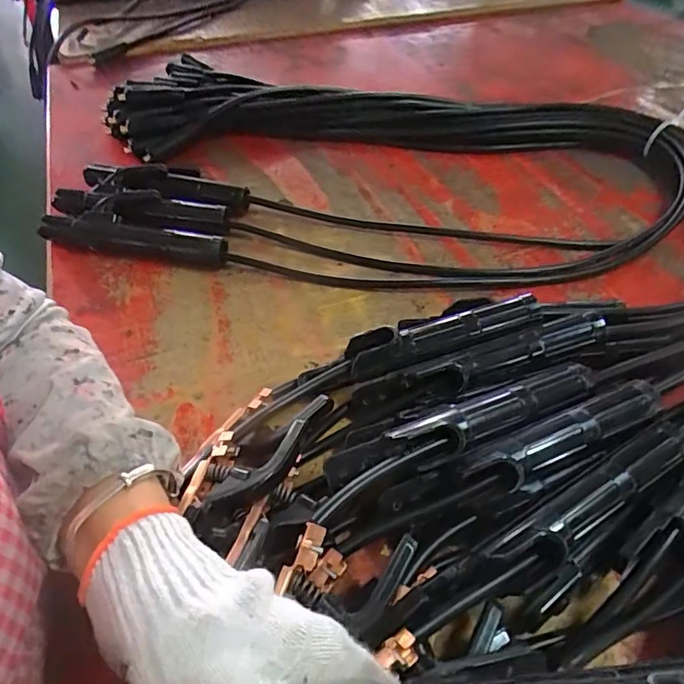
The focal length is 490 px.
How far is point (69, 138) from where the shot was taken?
0.769 metres

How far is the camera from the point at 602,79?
2.468 feet

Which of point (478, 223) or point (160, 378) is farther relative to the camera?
point (478, 223)

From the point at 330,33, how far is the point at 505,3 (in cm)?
36.7

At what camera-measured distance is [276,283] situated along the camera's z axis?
47.9cm

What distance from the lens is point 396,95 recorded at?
2.177 feet

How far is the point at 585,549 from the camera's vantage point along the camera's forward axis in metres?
0.283

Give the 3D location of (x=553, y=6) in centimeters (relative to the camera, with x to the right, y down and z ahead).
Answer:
(39.9, -63.1, 92.6)

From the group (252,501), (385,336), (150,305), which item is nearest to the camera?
(252,501)

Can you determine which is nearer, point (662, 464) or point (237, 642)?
point (237, 642)

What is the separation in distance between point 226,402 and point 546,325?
25.1cm

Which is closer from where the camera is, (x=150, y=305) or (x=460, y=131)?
(x=150, y=305)

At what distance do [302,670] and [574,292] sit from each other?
16.52 inches

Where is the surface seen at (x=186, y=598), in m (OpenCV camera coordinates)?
(-0.054, 0.090, 0.172)

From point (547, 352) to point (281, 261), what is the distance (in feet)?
0.886

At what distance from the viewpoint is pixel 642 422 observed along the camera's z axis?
0.315 meters

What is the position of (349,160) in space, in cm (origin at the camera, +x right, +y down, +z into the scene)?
(1.0, -23.4, 63.5)

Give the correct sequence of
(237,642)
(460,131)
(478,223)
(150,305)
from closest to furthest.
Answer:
(237,642) < (150,305) < (478,223) < (460,131)

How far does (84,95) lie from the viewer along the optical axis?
2.487ft

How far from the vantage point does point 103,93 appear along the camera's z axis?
0.755 m

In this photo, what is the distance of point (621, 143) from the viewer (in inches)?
23.42

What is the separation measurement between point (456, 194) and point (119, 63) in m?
0.579

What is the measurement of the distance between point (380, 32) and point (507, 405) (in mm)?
924
